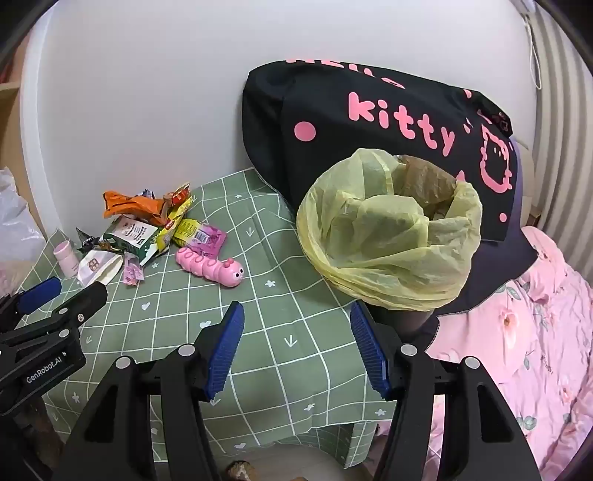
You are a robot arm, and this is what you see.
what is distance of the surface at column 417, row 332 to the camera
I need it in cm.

34.0 cm

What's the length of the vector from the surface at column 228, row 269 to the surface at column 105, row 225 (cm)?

38.6 cm

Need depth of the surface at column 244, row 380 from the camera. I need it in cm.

19.6 cm

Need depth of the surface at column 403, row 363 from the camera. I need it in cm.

6.7 cm

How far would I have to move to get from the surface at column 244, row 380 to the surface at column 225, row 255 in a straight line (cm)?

21.4 cm

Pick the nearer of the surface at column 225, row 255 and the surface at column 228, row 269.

The surface at column 228, row 269

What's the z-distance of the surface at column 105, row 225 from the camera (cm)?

39.9 cm

